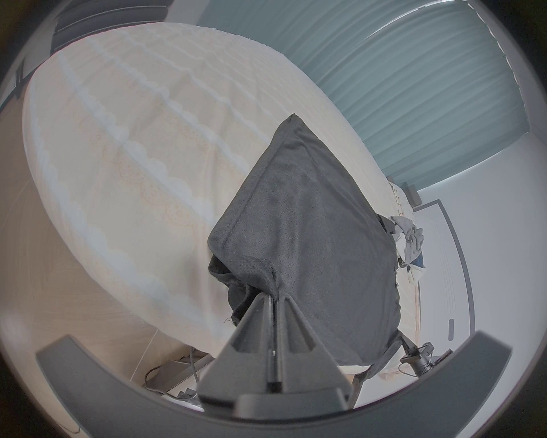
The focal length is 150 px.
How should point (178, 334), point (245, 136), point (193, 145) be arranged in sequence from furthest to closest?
point (245, 136) → point (193, 145) → point (178, 334)

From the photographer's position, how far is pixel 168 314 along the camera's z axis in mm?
83

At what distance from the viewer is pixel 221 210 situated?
133 mm

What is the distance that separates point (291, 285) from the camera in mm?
141

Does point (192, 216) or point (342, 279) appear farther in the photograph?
point (342, 279)

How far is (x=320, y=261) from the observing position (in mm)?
181

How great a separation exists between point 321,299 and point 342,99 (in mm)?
1651

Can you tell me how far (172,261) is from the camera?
96mm

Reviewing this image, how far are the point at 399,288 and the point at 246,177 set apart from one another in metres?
0.71

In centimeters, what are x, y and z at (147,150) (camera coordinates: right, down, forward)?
(-11.4, -6.3, 10.3)

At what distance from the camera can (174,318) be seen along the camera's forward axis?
84 millimetres

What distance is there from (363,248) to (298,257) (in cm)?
18.8

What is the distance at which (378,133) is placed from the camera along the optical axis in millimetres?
1162

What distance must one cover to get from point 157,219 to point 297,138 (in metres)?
0.25

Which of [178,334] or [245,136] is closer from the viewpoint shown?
[178,334]

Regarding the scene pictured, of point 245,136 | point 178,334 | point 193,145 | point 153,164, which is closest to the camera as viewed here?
point 178,334

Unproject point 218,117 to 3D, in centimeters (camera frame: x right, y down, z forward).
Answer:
(-7.2, -13.5, 16.7)

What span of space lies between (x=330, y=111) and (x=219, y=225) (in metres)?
0.82

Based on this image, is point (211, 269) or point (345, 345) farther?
point (345, 345)

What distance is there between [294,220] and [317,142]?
8.39 inches

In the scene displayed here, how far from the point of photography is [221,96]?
18.4 cm

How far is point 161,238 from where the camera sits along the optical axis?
0.10 meters

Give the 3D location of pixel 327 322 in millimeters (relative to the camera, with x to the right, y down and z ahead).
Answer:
(71, 131, 157)
